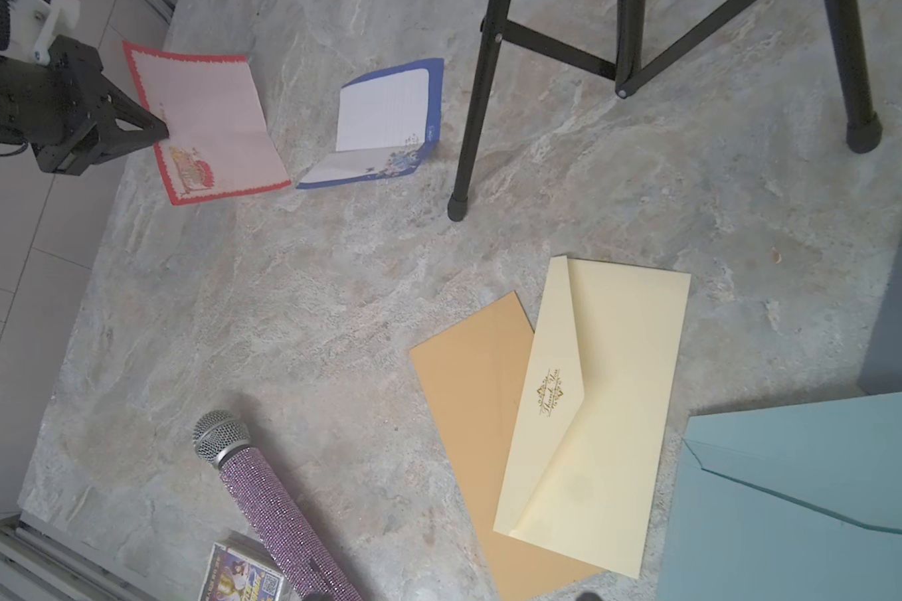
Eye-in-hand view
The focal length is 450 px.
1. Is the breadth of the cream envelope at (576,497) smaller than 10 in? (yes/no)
yes
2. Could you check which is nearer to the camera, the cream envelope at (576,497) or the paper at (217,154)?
the cream envelope
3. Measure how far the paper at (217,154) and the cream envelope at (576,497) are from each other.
roughly 19.3 in
